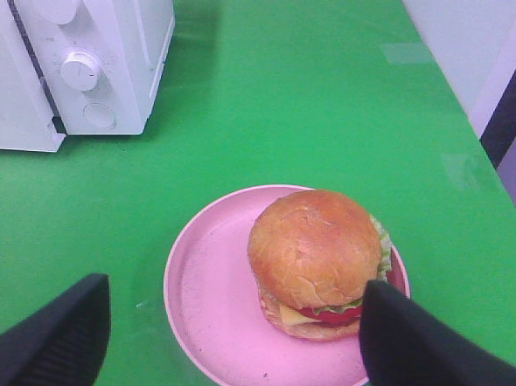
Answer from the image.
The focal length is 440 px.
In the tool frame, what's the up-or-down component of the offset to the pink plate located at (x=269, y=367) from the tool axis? Down 18.0 cm.
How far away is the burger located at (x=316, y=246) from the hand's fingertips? 19.6 cm.
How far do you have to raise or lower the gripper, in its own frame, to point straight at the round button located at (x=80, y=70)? Up 3.0 cm.
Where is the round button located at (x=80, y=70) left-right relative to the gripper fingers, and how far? Left 15.4 cm.
